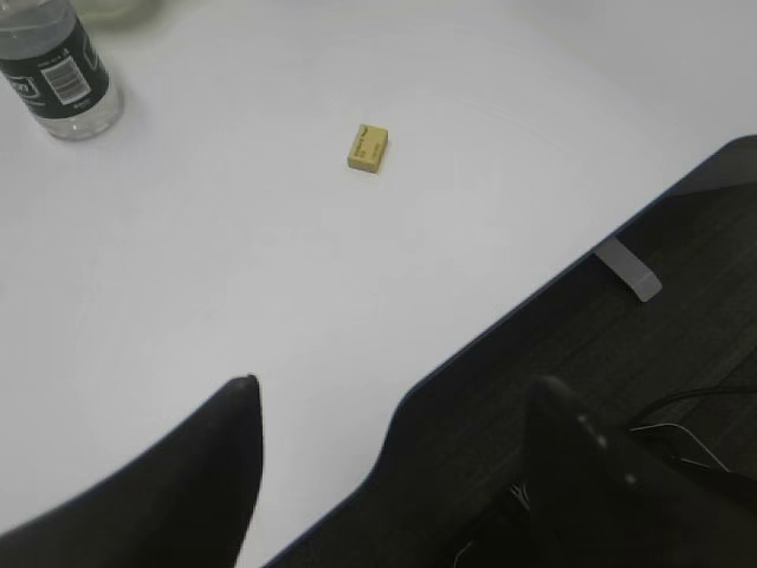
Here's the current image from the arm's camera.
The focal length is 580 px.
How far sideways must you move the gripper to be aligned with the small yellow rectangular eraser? Left: 9 mm
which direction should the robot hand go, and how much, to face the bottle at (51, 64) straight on Left: 197 mm, up: 59 mm
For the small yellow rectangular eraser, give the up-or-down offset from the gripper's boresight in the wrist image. Up: 10 mm
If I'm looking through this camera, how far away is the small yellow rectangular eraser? 405 mm
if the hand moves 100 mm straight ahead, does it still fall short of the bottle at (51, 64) Yes
